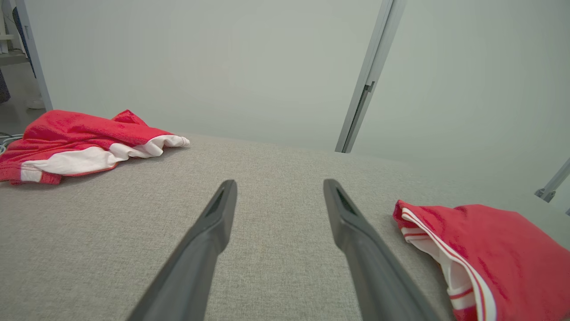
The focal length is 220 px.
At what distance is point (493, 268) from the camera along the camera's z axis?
0.675ft

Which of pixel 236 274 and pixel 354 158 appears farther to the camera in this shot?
pixel 354 158

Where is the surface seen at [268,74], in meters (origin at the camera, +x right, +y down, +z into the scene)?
(-0.051, -0.315, 0.707)

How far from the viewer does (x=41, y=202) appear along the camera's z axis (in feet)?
0.77

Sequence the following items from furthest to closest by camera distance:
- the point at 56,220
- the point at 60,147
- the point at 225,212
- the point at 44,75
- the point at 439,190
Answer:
the point at 44,75, the point at 439,190, the point at 60,147, the point at 56,220, the point at 225,212

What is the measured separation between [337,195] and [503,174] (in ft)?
4.22

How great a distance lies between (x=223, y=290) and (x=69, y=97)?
3.032 ft

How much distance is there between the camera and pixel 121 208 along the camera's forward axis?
0.794 ft

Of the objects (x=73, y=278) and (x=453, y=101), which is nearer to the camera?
(x=73, y=278)

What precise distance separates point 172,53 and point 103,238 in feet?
2.14

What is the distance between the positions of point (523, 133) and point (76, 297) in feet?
4.47

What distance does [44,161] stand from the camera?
0.24m

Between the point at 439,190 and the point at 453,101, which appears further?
the point at 453,101

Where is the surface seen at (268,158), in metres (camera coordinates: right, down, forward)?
(-0.030, -0.023, 0.405)

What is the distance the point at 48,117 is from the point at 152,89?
0.48 metres

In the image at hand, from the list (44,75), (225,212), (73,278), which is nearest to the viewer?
(225,212)

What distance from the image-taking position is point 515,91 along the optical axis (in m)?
0.76

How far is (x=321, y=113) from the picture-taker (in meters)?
0.78

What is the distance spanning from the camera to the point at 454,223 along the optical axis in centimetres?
25.5

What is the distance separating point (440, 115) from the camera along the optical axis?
805 millimetres

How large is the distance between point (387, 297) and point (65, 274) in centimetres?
24.8

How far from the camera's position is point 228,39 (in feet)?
2.15

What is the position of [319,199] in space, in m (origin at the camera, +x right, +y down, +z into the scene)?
(0.050, 0.041, 0.312)
